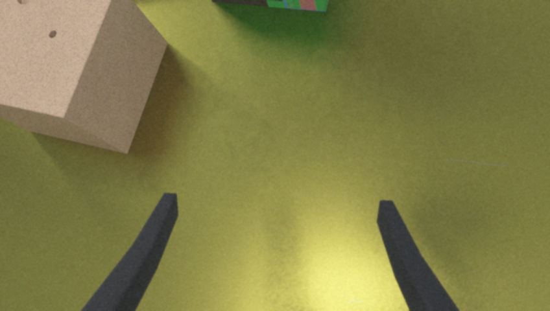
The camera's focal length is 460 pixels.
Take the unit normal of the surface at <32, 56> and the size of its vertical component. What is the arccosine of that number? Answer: around 0 deg
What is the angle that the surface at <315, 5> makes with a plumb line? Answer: around 0 deg
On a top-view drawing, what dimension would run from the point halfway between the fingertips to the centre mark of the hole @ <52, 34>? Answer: around 21 centimeters
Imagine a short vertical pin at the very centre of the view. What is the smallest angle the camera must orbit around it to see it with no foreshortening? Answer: around 69 deg
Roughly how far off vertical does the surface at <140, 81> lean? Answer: around 0 deg
